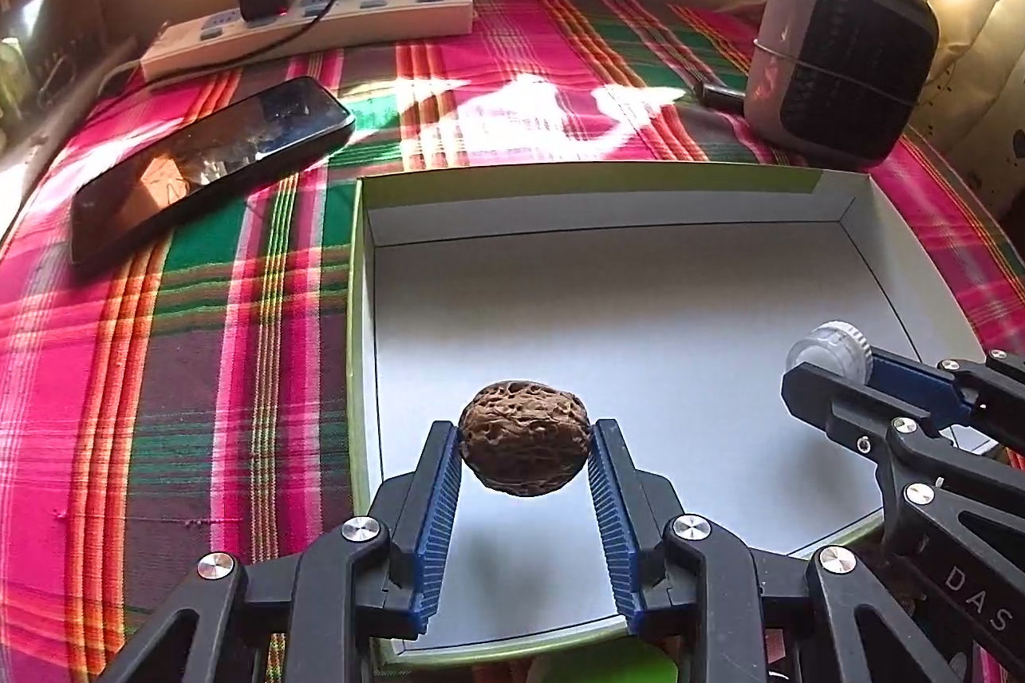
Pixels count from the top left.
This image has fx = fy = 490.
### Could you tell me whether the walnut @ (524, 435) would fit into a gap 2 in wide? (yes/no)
yes

